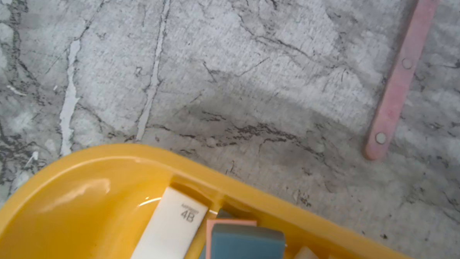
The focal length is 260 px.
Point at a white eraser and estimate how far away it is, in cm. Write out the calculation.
Location: (177, 217)
Edge pixels: (145, 228), (188, 249)
Span in pixels = sqrt((188 - 145)^2 + (249 - 228)^2) = 48 px
Physical span ≈ 2.5 cm
Distance from the camera = focal length * physical span / span in pixels = 260 * 2.5 / 48 = 13.5 cm
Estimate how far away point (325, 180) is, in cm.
15.5
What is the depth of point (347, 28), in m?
0.17
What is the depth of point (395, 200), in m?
0.15
